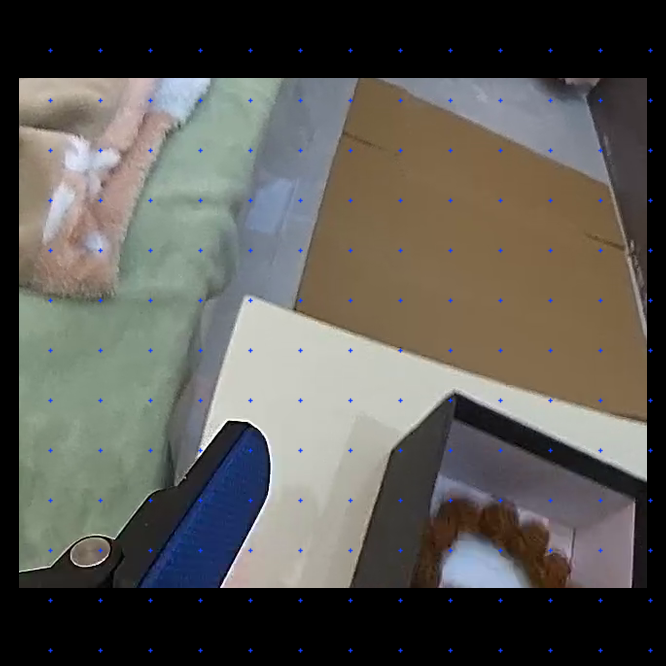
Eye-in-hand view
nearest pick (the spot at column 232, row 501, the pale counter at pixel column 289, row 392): the spot at column 232, row 501
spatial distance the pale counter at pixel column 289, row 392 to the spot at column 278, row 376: 0.8 centimetres
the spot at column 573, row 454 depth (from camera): 22.2 centimetres
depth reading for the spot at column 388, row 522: 21.0 centimetres
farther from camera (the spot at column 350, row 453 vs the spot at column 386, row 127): the spot at column 386, row 127
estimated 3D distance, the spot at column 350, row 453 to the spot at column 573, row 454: 9.2 centimetres
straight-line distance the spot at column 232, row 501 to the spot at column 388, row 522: 11.9 centimetres
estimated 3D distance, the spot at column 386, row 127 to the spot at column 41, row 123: 98.7 centimetres
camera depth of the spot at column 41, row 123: 24.1 centimetres
